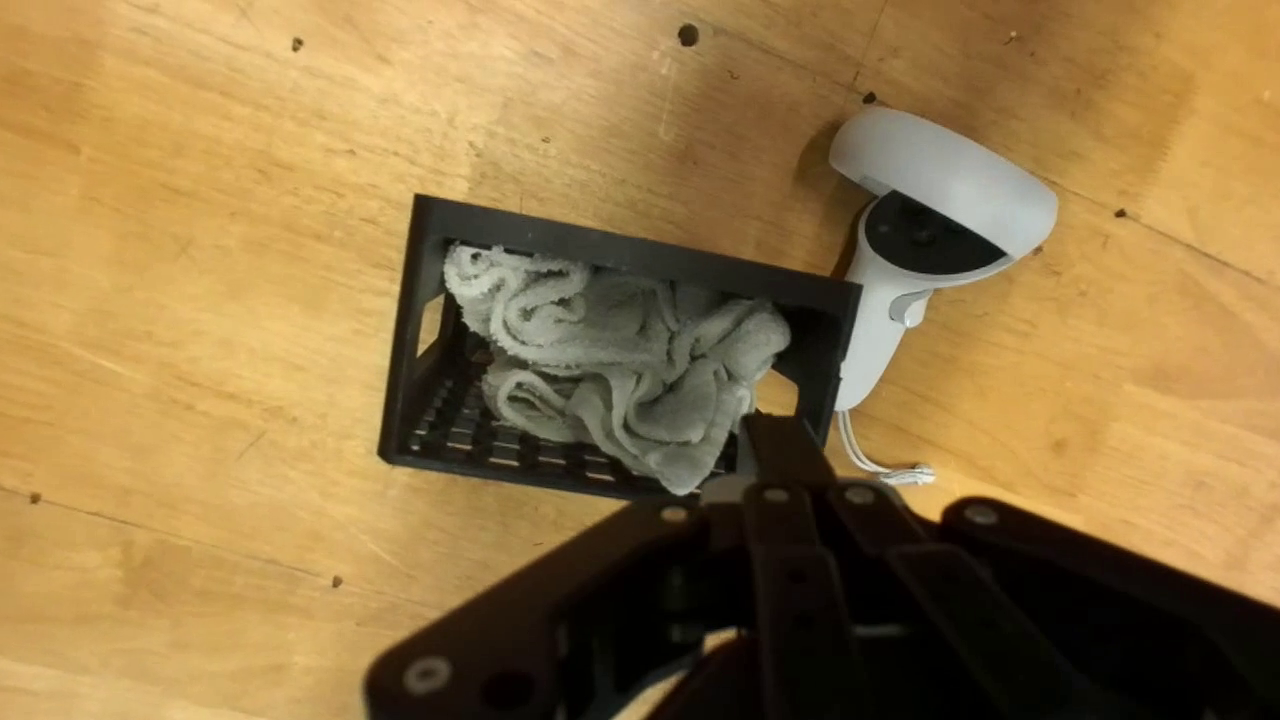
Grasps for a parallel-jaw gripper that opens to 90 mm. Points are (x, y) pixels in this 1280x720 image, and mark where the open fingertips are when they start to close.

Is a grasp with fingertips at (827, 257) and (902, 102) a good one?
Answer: No

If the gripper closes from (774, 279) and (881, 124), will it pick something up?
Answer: No

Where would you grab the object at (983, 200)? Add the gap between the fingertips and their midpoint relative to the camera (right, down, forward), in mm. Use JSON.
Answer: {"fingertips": [[876, 246], [1019, 145]], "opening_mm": 71, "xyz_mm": [123, -68, 296]}

